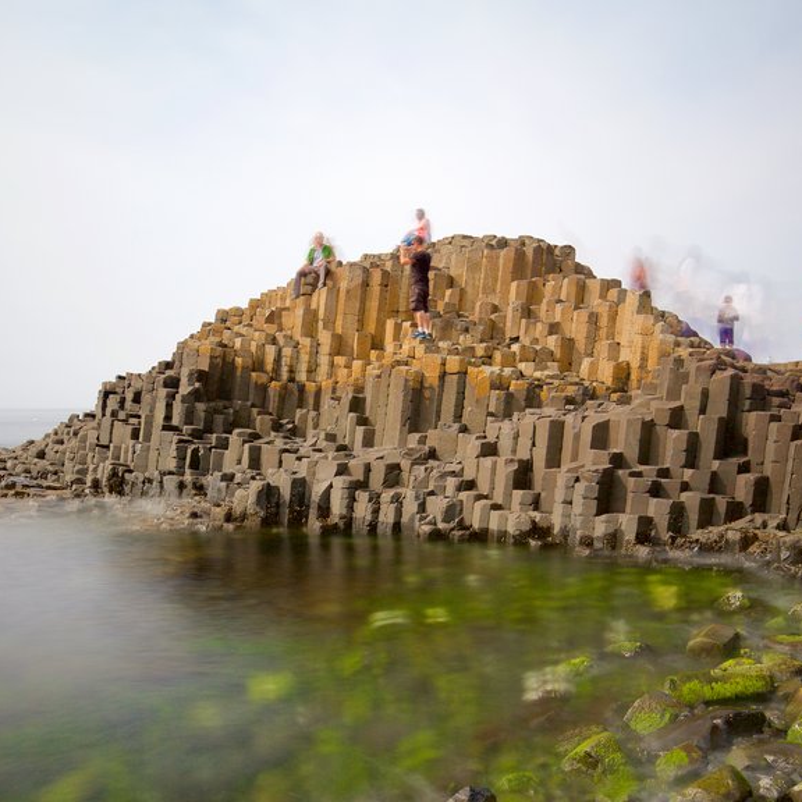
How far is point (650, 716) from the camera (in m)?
5.82
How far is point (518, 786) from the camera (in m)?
5.04
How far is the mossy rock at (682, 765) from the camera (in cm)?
509.0
